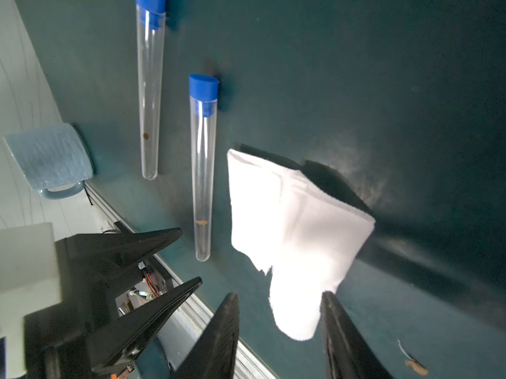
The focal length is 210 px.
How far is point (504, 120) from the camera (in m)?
0.06
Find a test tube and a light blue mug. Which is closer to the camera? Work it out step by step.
Test tube: at (202, 84), depth: about 12.1 cm
Light blue mug: at (48, 152), depth: about 34.8 cm
Depths: 12.1 < 34.8
Closer to the camera: test tube
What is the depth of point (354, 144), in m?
0.09
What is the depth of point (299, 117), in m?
0.11
